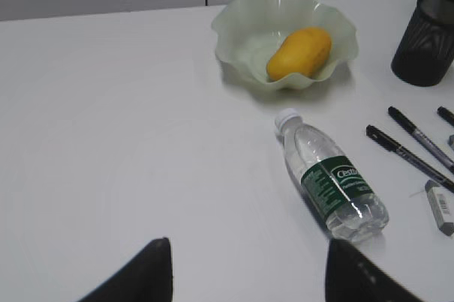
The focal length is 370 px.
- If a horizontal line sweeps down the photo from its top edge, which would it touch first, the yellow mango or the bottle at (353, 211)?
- the yellow mango
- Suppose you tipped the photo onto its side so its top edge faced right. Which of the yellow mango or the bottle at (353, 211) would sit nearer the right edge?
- the yellow mango
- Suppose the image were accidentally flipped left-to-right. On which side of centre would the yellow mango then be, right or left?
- left
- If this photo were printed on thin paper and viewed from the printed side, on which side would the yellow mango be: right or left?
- right
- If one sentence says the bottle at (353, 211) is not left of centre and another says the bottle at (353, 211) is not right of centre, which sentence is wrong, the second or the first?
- the second
